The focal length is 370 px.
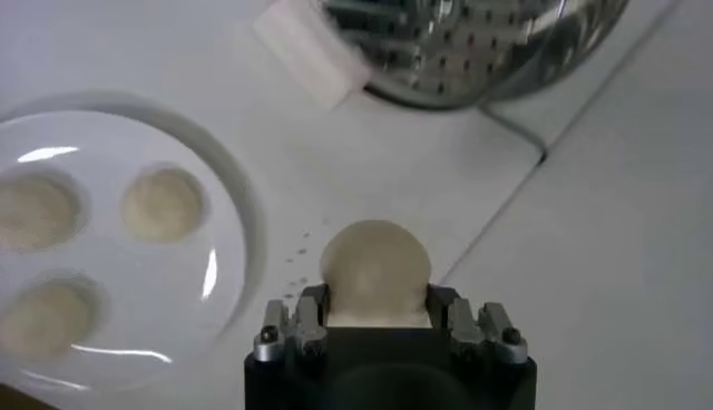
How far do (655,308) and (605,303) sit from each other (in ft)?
0.402

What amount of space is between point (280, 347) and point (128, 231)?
0.390 m

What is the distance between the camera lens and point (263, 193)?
0.473 metres

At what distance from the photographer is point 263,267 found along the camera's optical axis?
1.631ft

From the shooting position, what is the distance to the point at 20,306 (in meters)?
0.429

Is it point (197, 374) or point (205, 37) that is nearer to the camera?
point (205, 37)

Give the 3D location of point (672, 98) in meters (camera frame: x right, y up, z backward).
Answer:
(0.506, 0.175, -0.587)

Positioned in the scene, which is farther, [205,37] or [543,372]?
[543,372]

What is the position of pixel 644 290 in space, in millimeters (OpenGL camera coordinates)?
(521, -153, -664)

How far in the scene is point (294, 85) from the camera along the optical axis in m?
0.454

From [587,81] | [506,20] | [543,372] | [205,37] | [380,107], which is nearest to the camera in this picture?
[506,20]

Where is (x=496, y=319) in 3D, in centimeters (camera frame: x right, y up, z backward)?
(6.2, -5.2, -16.7)

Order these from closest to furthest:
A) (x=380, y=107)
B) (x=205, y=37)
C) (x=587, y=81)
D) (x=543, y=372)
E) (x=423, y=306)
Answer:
(x=423, y=306) → (x=205, y=37) → (x=380, y=107) → (x=587, y=81) → (x=543, y=372)

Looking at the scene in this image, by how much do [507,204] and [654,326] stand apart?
0.431 m

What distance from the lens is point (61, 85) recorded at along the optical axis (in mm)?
396

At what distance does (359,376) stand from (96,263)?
446 millimetres

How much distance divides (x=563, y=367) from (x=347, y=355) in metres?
0.676

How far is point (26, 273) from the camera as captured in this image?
0.427 meters

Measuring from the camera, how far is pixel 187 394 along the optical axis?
0.513 metres

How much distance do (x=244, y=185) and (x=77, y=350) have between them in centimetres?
29.9

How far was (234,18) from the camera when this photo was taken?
16.64 inches

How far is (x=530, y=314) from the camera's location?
61.6 centimetres
